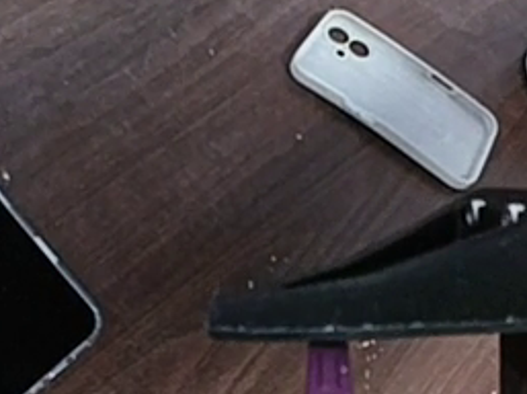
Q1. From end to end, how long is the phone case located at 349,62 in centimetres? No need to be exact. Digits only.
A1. 15

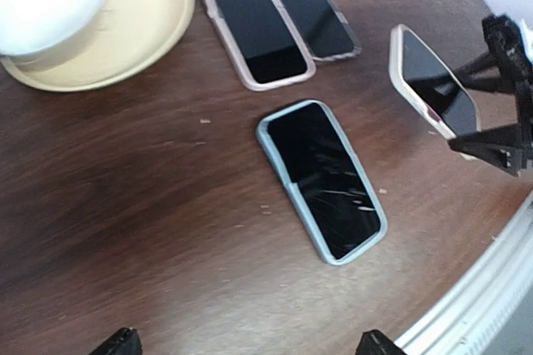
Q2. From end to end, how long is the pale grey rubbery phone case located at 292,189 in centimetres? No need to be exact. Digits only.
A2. 16

